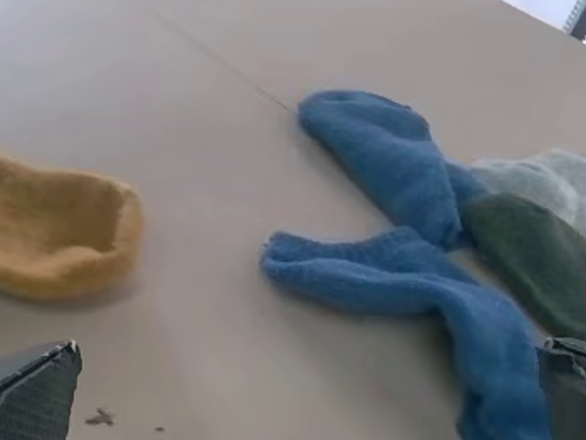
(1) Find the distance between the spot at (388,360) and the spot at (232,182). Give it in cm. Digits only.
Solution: 12.2
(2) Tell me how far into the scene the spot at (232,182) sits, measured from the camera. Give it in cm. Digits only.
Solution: 33.1
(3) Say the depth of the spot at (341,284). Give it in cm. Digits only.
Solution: 26.7
